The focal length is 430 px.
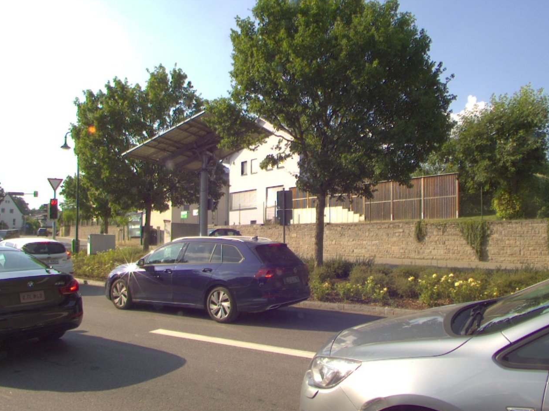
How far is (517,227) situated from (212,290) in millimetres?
17516

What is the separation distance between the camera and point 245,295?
7.08 m

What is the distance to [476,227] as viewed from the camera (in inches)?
842

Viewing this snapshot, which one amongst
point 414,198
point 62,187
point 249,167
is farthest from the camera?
point 249,167

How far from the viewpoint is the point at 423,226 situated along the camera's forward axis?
23469mm

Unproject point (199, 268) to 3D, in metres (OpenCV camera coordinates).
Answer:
(-1.34, 1.10, 7.61)

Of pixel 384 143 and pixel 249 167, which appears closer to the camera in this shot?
pixel 384 143

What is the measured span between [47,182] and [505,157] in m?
23.7

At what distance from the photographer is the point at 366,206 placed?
94.8ft

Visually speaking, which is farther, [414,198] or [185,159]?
[414,198]

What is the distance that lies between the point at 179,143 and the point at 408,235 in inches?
578

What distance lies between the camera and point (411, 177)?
1261 cm

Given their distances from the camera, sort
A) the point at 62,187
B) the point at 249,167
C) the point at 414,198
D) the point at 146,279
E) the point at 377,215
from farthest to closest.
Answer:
the point at 249,167
the point at 62,187
the point at 377,215
the point at 414,198
the point at 146,279

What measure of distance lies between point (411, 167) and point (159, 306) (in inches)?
270

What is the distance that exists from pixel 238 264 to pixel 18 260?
3.30 metres

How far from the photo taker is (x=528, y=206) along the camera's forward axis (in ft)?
71.5

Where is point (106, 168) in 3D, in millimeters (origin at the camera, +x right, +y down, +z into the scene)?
(-6409, -1357, 16397)

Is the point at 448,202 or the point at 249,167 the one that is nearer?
the point at 448,202

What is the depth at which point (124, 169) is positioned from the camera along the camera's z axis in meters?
16.4

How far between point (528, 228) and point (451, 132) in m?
12.6

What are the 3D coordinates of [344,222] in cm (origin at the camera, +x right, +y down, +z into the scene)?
(496, 117, 3062)

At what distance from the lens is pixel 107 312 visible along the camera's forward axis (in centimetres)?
838

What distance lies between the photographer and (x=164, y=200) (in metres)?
18.0
